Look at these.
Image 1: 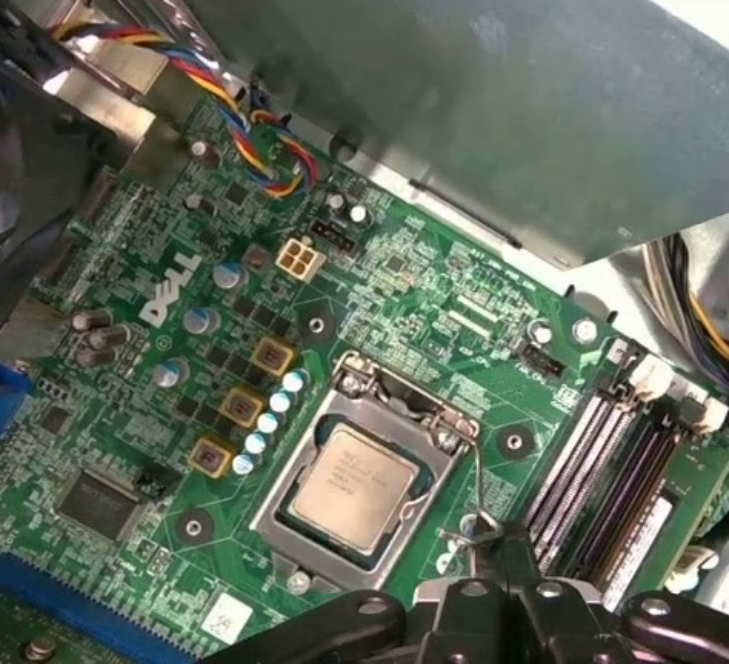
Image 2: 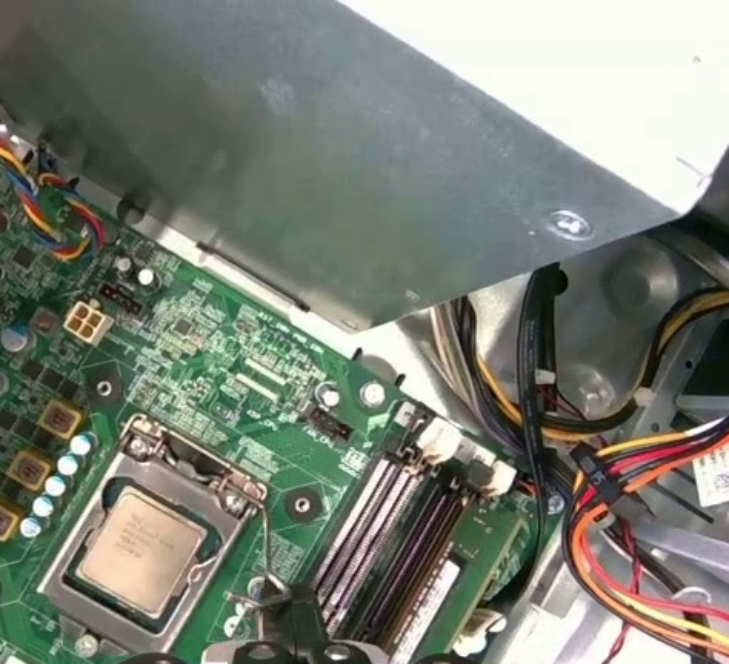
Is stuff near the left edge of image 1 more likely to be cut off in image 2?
yes
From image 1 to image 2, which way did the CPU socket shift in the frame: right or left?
left
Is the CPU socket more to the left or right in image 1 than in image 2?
right
